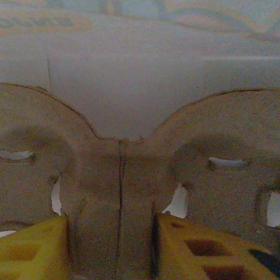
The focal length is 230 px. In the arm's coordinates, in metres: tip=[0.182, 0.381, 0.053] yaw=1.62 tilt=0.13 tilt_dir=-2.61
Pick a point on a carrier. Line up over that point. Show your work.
Carrier: at (116, 152)
Where the gripper would land: (111, 227)
Offset right in the picture ≈ 0.003 m
Offset up in the picture ≈ 0.034 m
Picture right, in the arm's axes = (cos(yaw), sin(yaw)) = (cos(1.62), sin(1.62)) = (-0.049, 0.999)
Picture up, in the arm's axes = (-sin(yaw), cos(yaw)) = (-0.999, -0.049)
Move = offset right × picture right + offset up × picture up = 0.003 × (-0.049, 0.999) + 0.034 × (-0.999, -0.049) = (-0.034, 0.001) m
Target = tip + move = (0.182, 0.381) + (-0.034, 0.001) = (0.148, 0.382) m
Length of the move = √((-0.034)² + 0.001²) = 0.034 m
Already lined up (within 0.02 m)? 0.034 ≥ 0.02, so no
